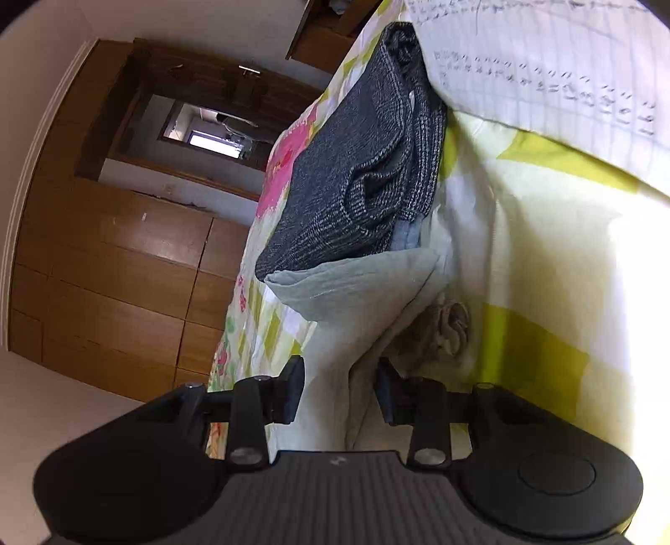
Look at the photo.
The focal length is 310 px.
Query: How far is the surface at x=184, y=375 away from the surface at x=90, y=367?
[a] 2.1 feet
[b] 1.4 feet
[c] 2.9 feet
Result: c
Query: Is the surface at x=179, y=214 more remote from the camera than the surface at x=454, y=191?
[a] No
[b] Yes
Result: b
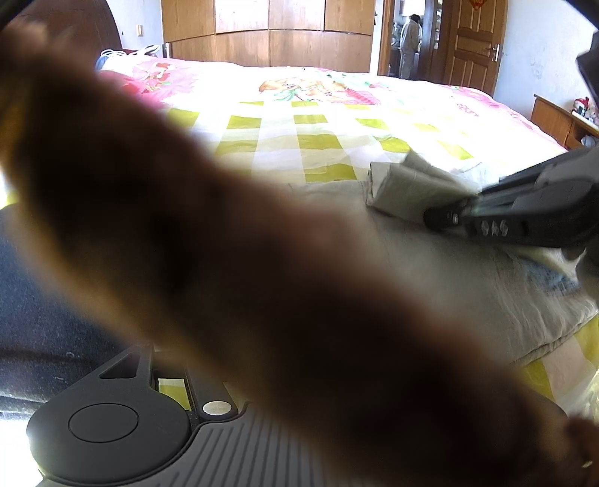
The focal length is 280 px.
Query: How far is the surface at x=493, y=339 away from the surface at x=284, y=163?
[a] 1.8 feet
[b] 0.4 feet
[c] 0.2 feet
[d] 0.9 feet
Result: d
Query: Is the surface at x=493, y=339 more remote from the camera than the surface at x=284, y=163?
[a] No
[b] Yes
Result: a
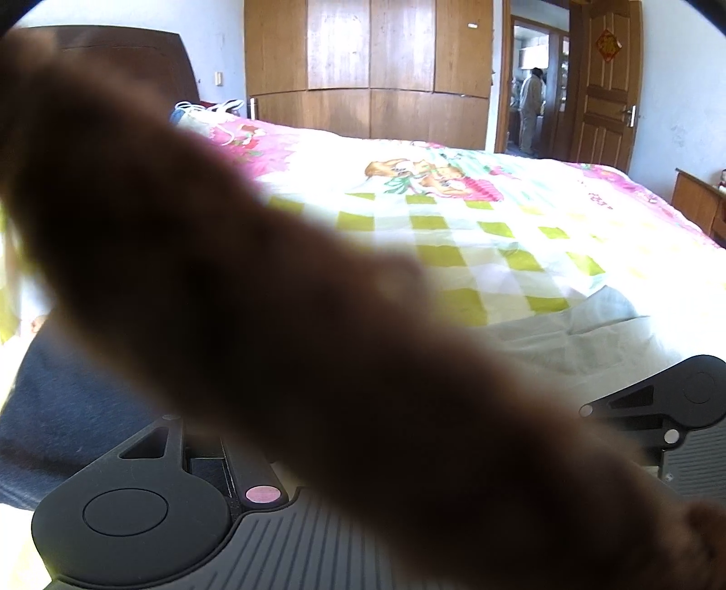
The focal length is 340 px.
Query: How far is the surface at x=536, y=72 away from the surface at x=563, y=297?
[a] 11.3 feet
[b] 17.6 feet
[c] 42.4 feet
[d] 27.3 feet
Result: b
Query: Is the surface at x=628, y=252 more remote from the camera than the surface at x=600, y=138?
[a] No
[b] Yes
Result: a
